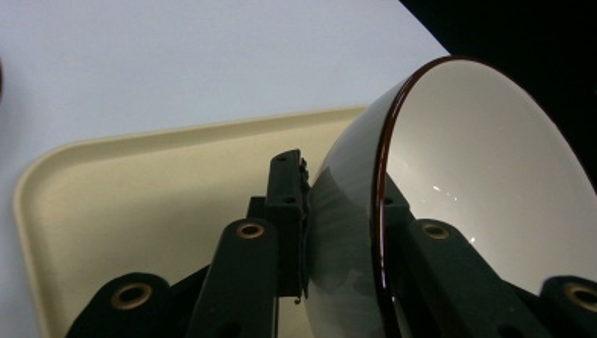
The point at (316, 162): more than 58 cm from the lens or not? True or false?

False

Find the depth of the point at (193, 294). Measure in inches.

~2.7 in

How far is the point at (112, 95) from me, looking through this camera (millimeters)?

~211 mm

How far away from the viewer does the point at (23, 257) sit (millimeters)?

~143 mm

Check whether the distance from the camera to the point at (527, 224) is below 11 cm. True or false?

False

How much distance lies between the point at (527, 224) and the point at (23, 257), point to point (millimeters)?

~244 mm

